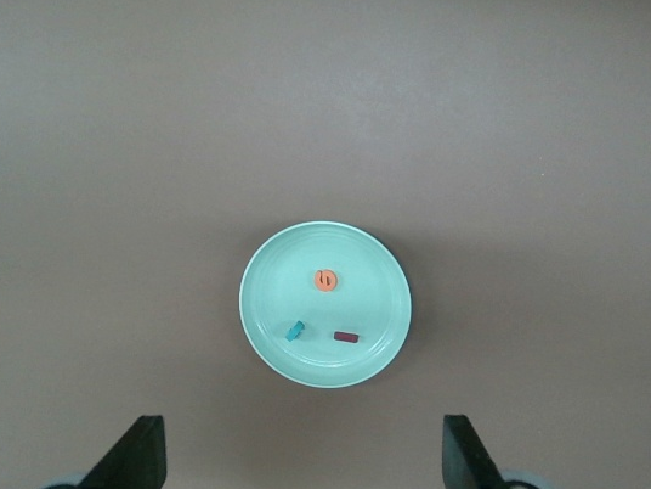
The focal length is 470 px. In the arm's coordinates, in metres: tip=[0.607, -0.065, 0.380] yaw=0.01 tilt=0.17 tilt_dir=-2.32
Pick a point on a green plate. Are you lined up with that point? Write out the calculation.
Green plate: at (372, 275)
Where the gripper would land: (365, 234)
Offset right in the picture: about 0.006 m
Offset up in the picture: about -0.051 m
Picture right, in the arm's axes = (cos(yaw), sin(yaw)) = (cos(0.01), sin(0.01)) = (1.000, 0.010)
Picture up, in the arm's axes = (-sin(yaw), cos(yaw)) = (-0.010, 1.000)
Move = offset right * picture right + offset up * picture up = 0.006 * (1.000, 0.010) + (-0.051) * (-0.010, 1.000) = (0.007, -0.051) m
Target = tip + move = (0.607, -0.065) + (0.007, -0.051) = (0.614, -0.116) m
Length of the move = sqrt(0.007^2 + (-0.051)^2) = 0.051 m
Lined up (within 0.02 m)? 0.051 >= 0.02, so no
